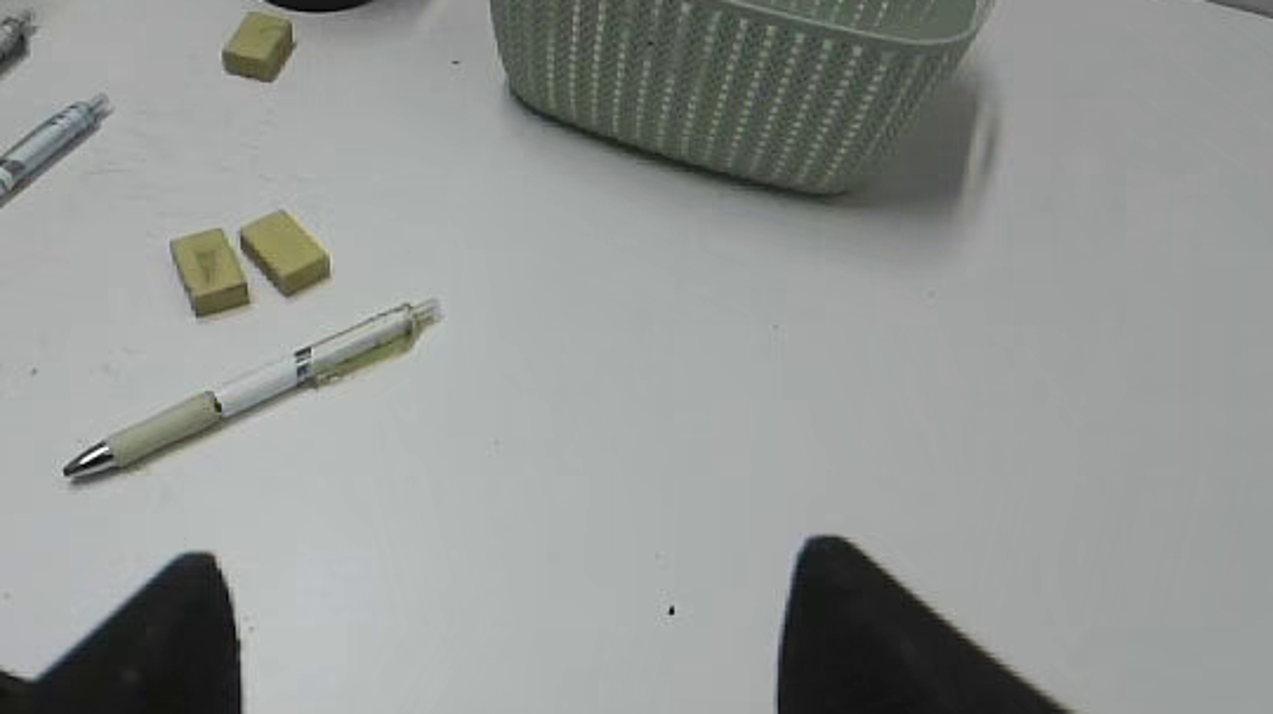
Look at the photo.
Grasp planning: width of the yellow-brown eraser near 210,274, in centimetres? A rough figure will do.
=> 2
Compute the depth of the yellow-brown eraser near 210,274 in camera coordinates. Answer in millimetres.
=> 439
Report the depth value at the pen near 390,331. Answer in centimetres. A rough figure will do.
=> 44
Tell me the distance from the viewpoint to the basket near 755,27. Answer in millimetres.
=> 438
